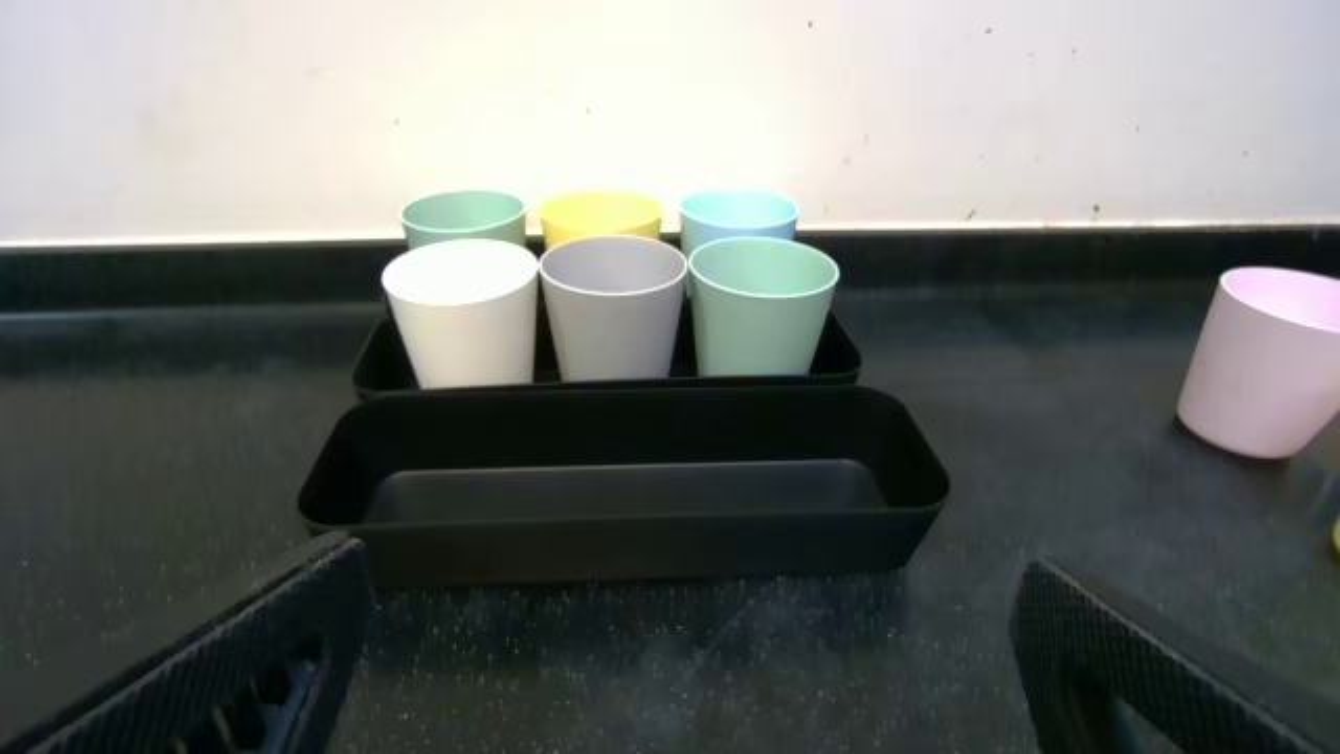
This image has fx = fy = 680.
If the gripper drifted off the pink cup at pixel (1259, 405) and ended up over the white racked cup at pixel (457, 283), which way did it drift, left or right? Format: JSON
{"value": "left"}
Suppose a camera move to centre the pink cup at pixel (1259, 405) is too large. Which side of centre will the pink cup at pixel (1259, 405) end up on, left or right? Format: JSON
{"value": "left"}
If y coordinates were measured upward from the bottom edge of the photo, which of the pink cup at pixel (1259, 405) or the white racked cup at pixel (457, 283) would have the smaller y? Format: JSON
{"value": "the pink cup"}
